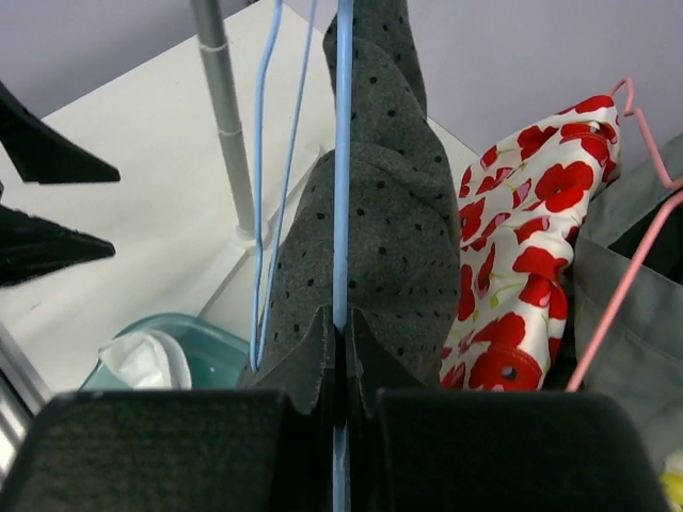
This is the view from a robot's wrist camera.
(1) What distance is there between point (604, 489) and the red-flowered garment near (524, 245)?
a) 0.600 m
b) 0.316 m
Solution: b) 0.316 m
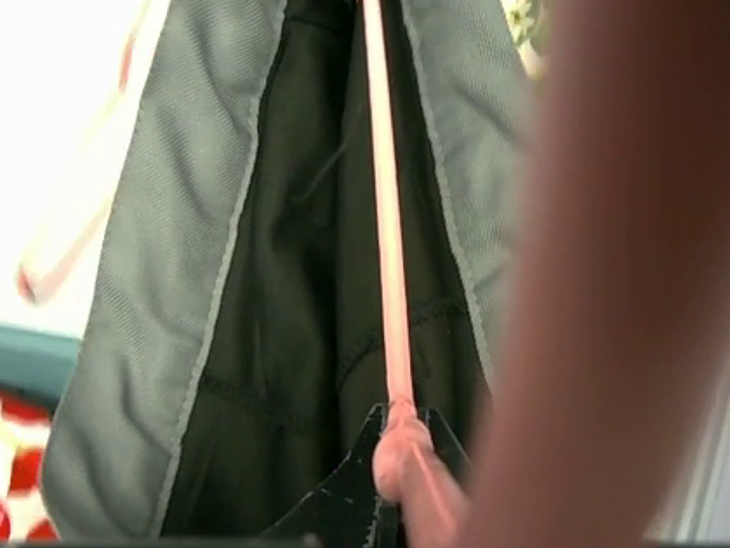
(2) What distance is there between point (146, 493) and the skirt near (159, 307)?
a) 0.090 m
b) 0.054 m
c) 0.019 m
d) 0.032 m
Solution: b) 0.054 m
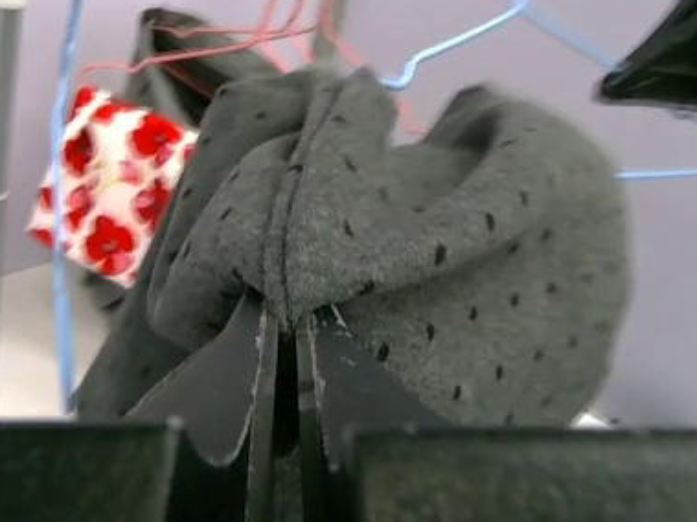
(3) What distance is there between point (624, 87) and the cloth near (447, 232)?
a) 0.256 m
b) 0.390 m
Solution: b) 0.390 m
